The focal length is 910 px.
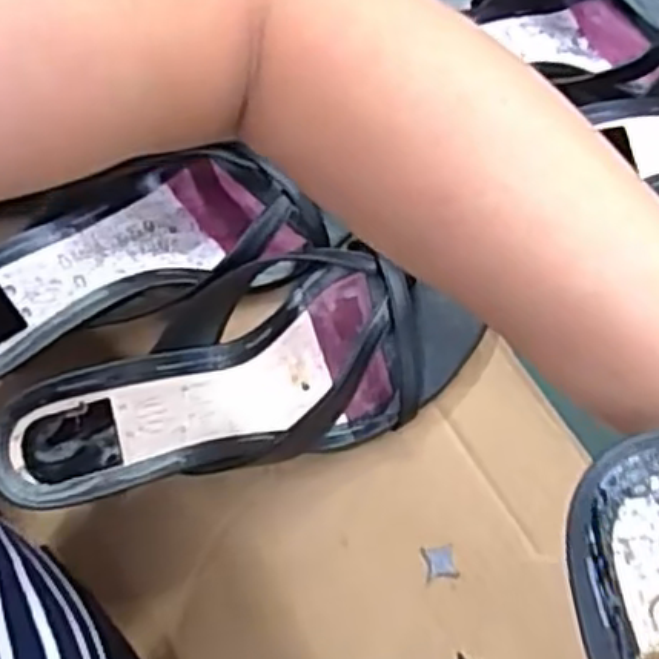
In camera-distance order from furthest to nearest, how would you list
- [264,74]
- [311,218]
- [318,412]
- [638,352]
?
[311,218]
[318,412]
[264,74]
[638,352]

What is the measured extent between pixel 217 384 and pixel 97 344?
2.20 inches

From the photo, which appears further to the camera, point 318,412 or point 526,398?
point 526,398

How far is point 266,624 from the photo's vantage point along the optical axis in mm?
432

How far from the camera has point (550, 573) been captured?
16.78 inches

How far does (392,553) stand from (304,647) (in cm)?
5.5

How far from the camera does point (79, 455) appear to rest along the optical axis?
405 millimetres

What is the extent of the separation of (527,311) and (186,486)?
248mm

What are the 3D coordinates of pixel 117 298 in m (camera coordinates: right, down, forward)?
(-0.098, -0.015, 0.440)

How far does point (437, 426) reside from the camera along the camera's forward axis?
45.0 cm

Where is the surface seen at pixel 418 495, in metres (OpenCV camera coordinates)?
(0.043, 0.078, 0.442)

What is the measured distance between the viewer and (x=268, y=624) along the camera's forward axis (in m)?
0.432

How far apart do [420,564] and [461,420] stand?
0.069m

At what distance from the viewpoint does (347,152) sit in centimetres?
25.4

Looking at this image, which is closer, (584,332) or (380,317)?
(584,332)

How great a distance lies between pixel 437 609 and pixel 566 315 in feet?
0.744

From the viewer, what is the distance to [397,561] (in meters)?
0.434

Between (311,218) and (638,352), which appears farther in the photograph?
(311,218)

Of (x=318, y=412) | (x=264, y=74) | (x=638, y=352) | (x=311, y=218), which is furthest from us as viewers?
(x=311, y=218)

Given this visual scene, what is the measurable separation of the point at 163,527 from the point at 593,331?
270 mm

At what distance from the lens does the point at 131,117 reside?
0.789ft

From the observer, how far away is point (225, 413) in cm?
42.4

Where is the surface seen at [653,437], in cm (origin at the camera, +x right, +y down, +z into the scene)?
(7.9, 2.6, 22.1)
